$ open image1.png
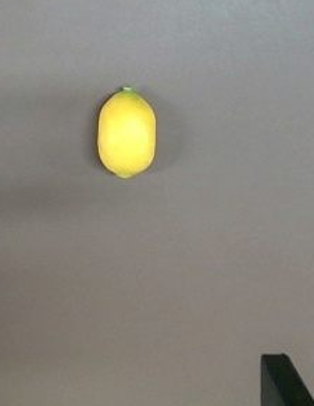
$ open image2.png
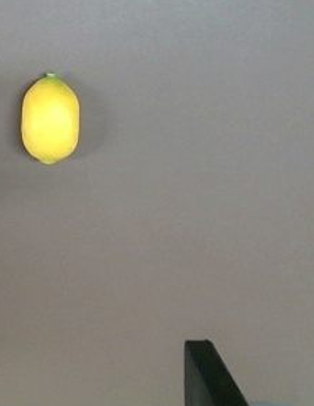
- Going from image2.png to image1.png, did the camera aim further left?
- Yes
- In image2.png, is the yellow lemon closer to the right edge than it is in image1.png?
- No
